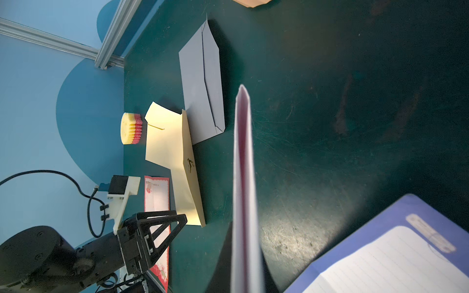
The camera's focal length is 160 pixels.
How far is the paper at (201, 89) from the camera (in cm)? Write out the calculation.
Real size: about 21.2 cm
Edges: (196, 31), (206, 138)
Apparent size = sqrt((206 - 196)^2 + (138 - 31)^2) = 107 px
Depth = focal length * real size / apparent size = 160 * 21.2 / 107 = 31.7 cm
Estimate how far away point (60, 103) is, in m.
0.598
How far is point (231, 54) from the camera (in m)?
0.281
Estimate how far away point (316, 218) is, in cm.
18.4
